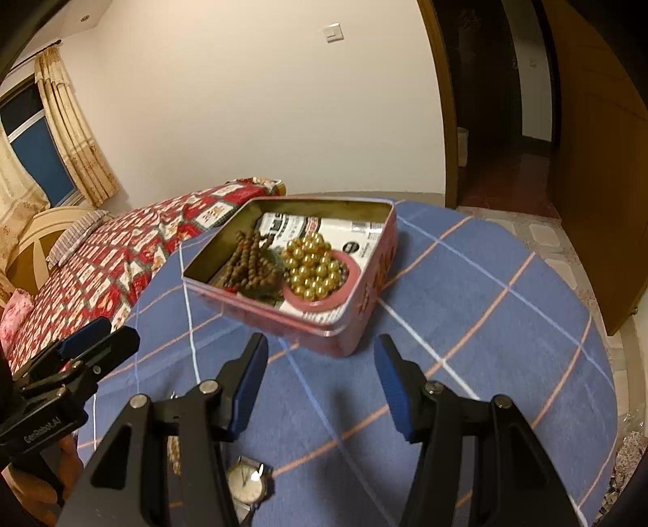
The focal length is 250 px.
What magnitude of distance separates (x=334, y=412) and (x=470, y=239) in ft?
0.69

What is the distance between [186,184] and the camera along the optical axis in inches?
73.42

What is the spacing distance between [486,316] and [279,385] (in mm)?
177

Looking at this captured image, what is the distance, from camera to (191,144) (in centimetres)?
152.1

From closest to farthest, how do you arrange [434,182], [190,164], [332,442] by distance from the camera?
[332,442]
[434,182]
[190,164]

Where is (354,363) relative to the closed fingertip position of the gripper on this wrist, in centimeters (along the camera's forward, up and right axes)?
(5.2, -3.0, 2.9)

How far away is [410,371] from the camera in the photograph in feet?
0.28

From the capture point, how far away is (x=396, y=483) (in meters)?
0.11

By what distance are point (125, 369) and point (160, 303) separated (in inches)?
4.26

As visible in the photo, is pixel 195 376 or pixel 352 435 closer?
pixel 352 435

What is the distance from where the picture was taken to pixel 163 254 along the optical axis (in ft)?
1.33

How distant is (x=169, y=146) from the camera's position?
159.3 cm

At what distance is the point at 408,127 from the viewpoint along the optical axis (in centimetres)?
102.2

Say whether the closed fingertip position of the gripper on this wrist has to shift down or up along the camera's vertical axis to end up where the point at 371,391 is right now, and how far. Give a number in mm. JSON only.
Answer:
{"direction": "down", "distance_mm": 46}

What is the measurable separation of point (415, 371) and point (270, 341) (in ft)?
0.51

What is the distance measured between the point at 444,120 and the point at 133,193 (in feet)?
8.30

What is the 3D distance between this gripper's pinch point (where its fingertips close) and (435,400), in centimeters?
7.3

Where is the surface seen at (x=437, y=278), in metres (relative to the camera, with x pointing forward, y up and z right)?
(0.209, -0.001, 0.111)

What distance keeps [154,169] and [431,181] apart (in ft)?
7.65

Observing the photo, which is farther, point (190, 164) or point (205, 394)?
point (190, 164)

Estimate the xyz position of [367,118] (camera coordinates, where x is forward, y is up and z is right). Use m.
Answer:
(1.065, 0.810, 0.264)

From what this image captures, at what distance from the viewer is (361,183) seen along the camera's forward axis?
1379 mm

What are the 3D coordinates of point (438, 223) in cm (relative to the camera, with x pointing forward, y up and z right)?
(25.2, 6.0, 13.8)

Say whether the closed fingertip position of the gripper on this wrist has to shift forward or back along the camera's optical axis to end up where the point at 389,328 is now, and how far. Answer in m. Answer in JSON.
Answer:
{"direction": "forward", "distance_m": 0.065}

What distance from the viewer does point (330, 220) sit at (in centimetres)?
29.6

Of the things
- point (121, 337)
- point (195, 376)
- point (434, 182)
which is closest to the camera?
point (121, 337)

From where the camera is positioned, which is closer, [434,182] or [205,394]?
[205,394]
